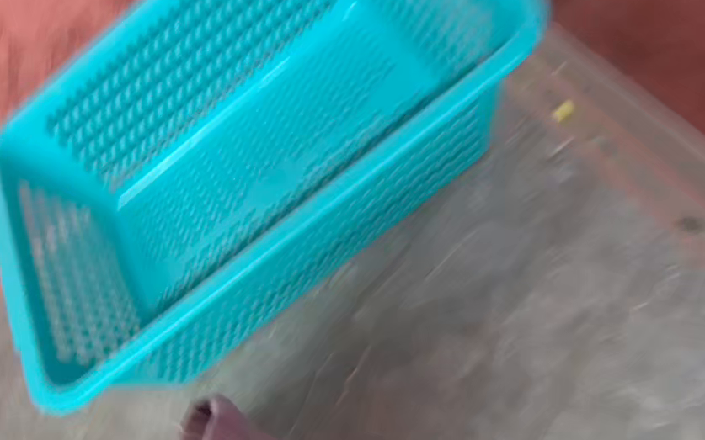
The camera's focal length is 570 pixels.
depth at the spot at pixel (616, 358) - 31.9 centimeters
depth at the spot at pixel (431, 311) - 37.0 centimeters
depth at the spot at pixel (248, 55) - 50.9 centimeters
depth at the spot at pixel (292, 124) - 49.0 centimeters
depth at the spot at pixel (194, 102) - 50.8 centimeters
depth at the spot at pixel (664, 341) - 31.5 centimeters
estimated depth of the spot at pixel (515, 145) - 40.9 centimeters
